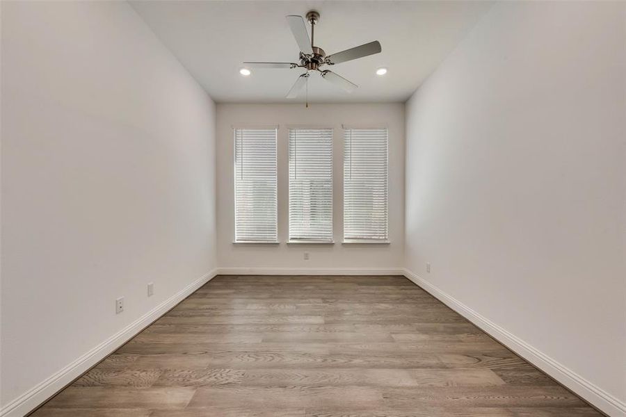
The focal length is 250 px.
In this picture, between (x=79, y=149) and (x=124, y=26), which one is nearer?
(x=79, y=149)

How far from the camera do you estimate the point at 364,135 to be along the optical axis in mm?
4145

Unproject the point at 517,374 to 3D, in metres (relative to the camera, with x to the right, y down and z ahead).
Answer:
(1.35, 1.10, 1.65)

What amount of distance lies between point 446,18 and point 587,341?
8.62 feet

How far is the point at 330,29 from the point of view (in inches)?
93.6

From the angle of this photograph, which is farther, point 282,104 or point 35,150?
point 282,104

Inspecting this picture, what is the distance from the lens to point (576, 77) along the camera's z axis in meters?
1.46

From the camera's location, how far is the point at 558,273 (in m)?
1.57

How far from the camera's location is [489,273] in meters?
2.17

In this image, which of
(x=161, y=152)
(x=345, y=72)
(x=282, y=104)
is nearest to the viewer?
(x=161, y=152)

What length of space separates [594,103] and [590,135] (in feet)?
0.56

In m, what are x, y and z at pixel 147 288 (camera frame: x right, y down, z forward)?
(-1.55, 0.74, 2.33)

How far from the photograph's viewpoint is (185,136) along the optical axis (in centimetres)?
307

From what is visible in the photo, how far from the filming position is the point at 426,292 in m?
3.27

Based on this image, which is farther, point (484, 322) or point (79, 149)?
point (484, 322)

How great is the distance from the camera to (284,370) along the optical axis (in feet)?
5.56

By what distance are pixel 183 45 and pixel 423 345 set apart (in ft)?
11.9

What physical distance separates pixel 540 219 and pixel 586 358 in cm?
82

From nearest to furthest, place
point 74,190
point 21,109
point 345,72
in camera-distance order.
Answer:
point 21,109 < point 74,190 < point 345,72

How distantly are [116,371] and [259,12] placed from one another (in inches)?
118

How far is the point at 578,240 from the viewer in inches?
57.2

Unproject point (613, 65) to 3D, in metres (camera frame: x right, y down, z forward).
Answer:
(1.56, -0.74, 1.30)

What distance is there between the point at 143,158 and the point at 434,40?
307 cm
